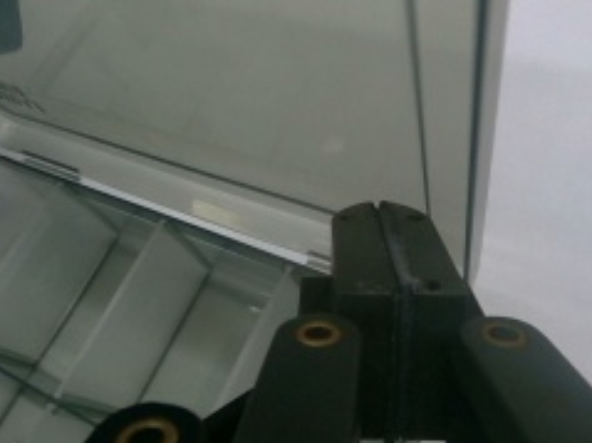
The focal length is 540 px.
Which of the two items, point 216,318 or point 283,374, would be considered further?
point 216,318

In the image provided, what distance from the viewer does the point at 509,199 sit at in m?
0.201

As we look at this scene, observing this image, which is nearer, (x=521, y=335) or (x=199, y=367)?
(x=521, y=335)

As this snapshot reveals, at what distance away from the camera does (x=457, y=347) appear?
7.2cm

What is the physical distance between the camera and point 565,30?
23.1cm

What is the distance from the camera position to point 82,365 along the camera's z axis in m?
0.171

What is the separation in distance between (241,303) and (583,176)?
139mm

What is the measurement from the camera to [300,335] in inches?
2.86

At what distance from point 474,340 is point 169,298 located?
14.7 centimetres

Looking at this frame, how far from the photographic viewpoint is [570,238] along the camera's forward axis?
18.8 cm

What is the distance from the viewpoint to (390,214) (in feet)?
0.392

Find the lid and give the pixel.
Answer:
(177,63)

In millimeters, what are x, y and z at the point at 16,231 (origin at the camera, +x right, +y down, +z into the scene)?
(-123, 4, 245)

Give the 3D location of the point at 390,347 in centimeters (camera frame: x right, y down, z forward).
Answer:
(1.4, 1.9, 7.9)

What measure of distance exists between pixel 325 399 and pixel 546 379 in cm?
2.6

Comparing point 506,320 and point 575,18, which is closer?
point 506,320

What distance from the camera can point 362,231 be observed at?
0.340 ft

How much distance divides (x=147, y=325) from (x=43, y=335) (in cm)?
5.5
